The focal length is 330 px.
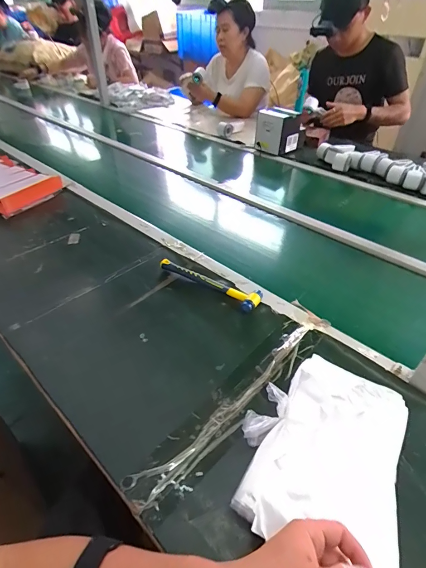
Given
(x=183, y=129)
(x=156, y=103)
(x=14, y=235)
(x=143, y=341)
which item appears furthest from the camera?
(x=156, y=103)

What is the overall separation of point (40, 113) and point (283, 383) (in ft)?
6.414

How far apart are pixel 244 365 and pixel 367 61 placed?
5.012 feet

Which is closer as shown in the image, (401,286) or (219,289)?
(219,289)

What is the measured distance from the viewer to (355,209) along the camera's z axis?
1724 millimetres

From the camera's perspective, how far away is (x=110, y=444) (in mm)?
472

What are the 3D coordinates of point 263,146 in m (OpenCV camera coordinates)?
(0.198, -0.545, 1.295)

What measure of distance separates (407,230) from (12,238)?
69.36 inches

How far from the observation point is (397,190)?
107.7 centimetres

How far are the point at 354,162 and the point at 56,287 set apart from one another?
41.64 inches

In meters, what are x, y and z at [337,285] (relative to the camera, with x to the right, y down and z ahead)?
(0.383, 0.005, 1.009)

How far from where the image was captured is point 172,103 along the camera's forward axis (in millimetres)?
1924

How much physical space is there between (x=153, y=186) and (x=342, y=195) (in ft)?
3.249

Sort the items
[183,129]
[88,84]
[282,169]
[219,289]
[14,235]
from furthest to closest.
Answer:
[88,84] → [183,129] → [282,169] → [14,235] → [219,289]

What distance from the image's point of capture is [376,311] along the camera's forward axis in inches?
36.88

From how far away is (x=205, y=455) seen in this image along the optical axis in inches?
17.88

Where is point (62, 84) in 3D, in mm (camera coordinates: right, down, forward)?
(-1076, -1430, 2350)

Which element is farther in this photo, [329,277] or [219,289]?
[329,277]

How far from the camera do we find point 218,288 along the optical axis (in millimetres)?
695

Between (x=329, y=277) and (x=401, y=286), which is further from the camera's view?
(x=329, y=277)

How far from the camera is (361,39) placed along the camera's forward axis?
55.20 inches

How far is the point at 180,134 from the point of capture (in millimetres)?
2162

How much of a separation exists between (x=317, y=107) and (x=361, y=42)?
12.19 inches
